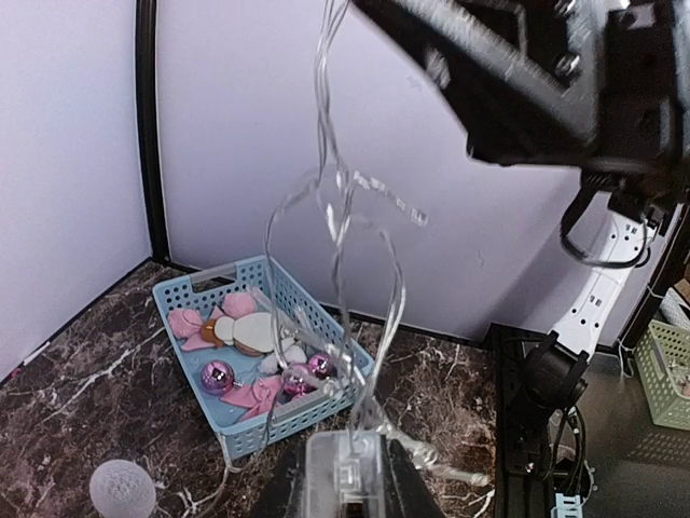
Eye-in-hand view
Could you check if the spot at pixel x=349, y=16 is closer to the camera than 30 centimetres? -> no
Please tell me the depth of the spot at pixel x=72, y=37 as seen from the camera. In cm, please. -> 41.4 centimetres
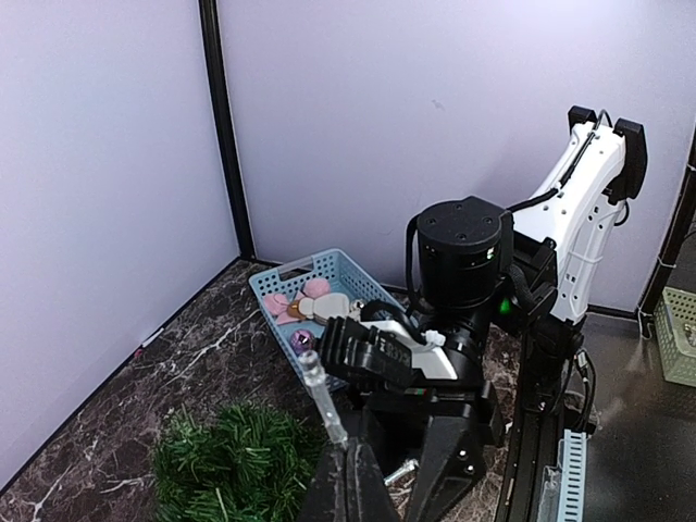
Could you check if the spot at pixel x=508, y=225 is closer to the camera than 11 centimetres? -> no
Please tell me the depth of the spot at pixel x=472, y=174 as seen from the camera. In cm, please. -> 68.1 centimetres
